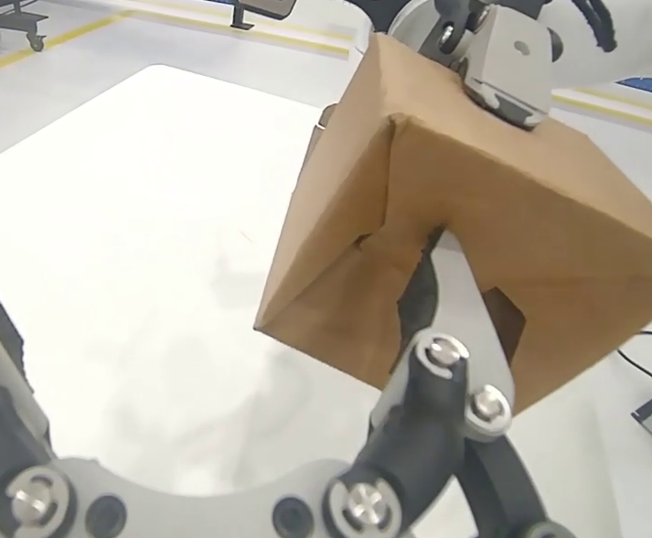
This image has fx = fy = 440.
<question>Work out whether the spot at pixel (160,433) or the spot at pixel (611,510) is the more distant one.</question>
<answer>The spot at pixel (611,510).</answer>
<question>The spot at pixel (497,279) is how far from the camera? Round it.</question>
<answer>Around 5 inches.</answer>
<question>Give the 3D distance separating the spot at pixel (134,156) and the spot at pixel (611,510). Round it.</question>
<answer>Around 20 inches.</answer>
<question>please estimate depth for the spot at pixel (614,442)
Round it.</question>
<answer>Around 46 inches.</answer>
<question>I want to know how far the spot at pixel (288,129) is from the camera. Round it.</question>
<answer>Around 24 inches.</answer>
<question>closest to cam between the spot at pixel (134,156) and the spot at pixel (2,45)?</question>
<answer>The spot at pixel (134,156).</answer>
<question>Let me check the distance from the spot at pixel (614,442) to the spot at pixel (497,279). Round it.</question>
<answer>Around 50 inches.</answer>
